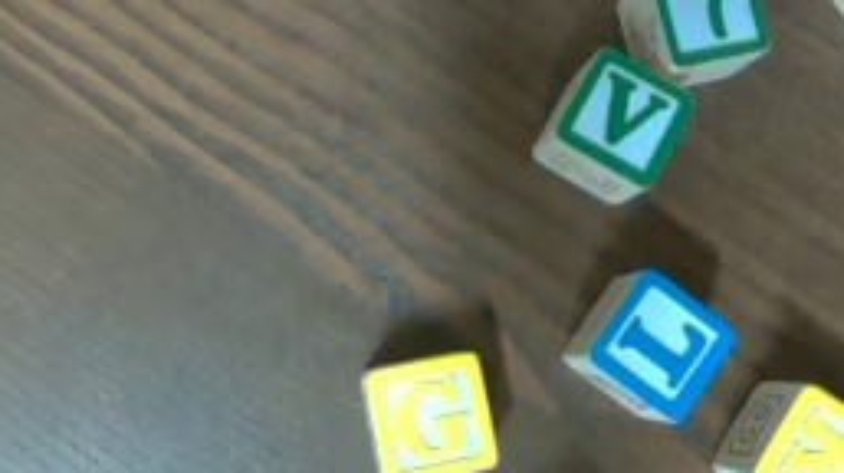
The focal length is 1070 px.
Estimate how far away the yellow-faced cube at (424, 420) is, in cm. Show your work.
Actual size ≈ 3.1 cm
Opposite edges: (371, 431), (487, 408)
Size in the image = √((487 - 371)² + (431 - 408)²) = 118 px
Depth = focal length · actual size / size in the image = 1070 · 3.1 / 118 = 28.1 cm
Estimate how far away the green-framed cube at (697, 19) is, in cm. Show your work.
Actual size ≈ 3.7 cm
Opposite edges: (629, 40), (761, 0)
Size in the image = √((761 - 629)² + (40 - 0)²) = 138 px
Depth = focal length · actual size / size in the image = 1070 · 3.7 / 138 = 28.7 cm
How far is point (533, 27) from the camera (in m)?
0.323
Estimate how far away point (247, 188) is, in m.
0.313
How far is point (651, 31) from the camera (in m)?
0.302
